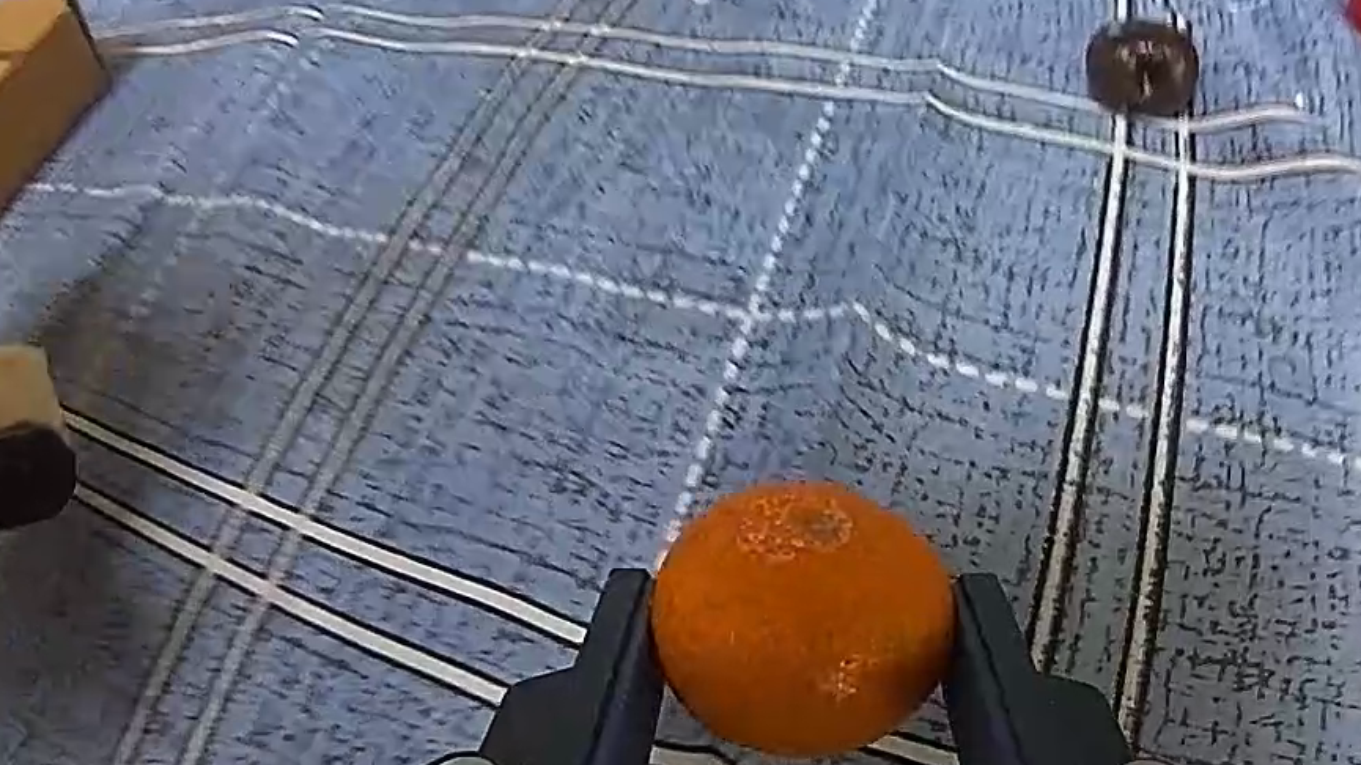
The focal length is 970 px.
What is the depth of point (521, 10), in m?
0.265
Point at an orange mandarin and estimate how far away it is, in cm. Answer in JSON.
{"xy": [798, 617], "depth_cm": 10.2}
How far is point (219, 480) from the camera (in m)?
0.171
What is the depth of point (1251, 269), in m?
0.186
